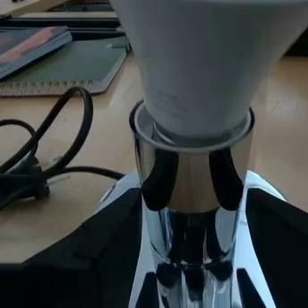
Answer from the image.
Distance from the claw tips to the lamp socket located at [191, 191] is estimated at 2.9 centimetres.
